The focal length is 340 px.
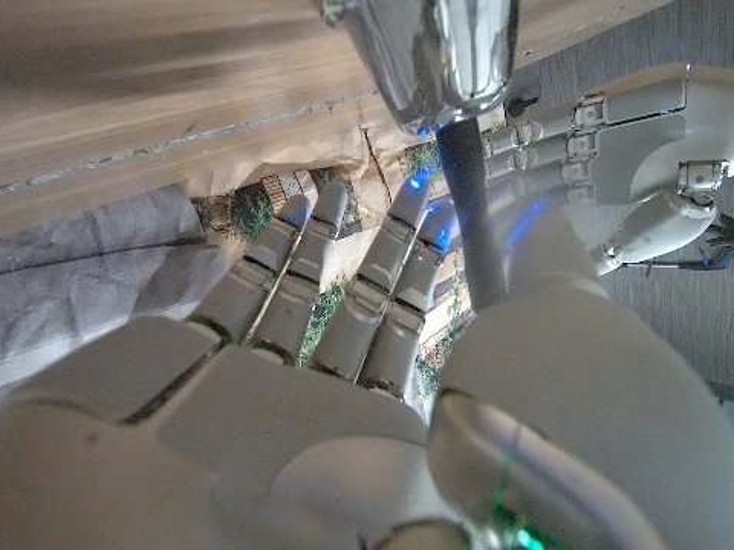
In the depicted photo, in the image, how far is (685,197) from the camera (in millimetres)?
257

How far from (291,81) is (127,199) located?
35.6 centimetres

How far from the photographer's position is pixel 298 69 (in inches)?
7.30

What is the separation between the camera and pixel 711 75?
23.1 centimetres

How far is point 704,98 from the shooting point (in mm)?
232

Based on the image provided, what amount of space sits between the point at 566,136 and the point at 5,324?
1.969 feet

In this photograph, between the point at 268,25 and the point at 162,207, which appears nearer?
the point at 268,25

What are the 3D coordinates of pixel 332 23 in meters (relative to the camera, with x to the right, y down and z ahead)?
(-0.012, -0.081, 0.122)

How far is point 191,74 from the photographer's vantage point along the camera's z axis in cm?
13.9

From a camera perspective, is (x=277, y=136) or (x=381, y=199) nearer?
(x=277, y=136)

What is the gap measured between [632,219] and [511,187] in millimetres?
93

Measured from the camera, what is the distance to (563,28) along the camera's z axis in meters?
0.39

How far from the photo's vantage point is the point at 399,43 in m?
0.11

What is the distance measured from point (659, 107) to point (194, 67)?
28.9 cm

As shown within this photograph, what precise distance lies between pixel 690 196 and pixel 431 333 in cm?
53.6

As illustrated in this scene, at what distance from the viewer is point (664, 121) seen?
0.812 feet

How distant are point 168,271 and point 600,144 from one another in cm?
50.5

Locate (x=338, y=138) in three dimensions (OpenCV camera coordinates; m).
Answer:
(-0.052, -0.224, 0.614)

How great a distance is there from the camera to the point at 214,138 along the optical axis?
0.912ft

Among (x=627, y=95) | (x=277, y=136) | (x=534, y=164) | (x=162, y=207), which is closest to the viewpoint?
(x=627, y=95)

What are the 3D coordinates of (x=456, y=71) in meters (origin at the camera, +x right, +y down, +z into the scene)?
(0.026, -0.056, 0.105)

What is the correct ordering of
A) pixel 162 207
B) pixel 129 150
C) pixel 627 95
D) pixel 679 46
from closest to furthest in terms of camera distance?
pixel 129 150 → pixel 627 95 → pixel 162 207 → pixel 679 46
